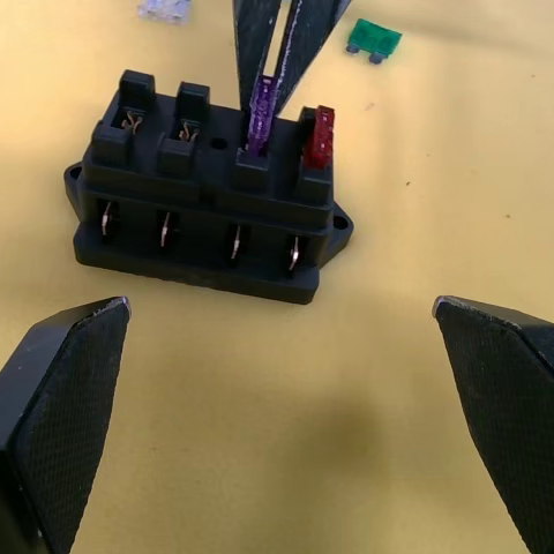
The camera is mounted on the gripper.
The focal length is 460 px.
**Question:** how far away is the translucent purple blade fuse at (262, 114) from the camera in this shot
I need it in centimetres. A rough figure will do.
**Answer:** 11 centimetres

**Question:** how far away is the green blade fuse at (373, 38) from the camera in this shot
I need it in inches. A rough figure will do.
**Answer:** 7 inches

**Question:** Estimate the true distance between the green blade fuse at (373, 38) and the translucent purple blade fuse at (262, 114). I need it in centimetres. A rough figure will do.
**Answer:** 10 centimetres

